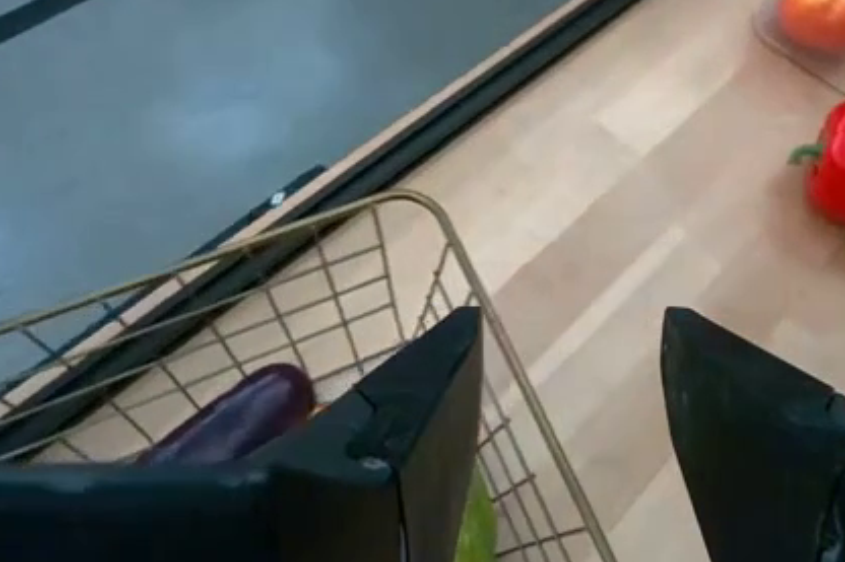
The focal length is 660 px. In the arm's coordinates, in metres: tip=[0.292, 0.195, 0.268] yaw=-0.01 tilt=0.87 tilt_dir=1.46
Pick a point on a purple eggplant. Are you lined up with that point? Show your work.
Purple eggplant: pixel (236, 416)
Spot straight below the gripper: (478, 514)
Offset right in the image ≈ -0.122 m
Offset up in the image ≈ 0.039 m
Image right, in the arm's axes = (cos(yaw), sin(yaw)) = (cos(-0.01), sin(-0.01)) = (1.000, -0.010)
Image up, in the arm's axes = (-sin(yaw), cos(yaw)) = (0.010, 1.000)
Move = offset right · image right + offset up · image up = -0.122 · (1.000, -0.010) + 0.039 · (0.010, 1.000) = (-0.122, 0.040) m
Goal = tip + move = (0.292, 0.195) + (-0.122, 0.040) = (0.170, 0.235) m
Length of the move = √((-0.122)² + 0.040²) = 0.128 m
Lined up (within 0.02 m)? 0.128 ≥ 0.02, so no
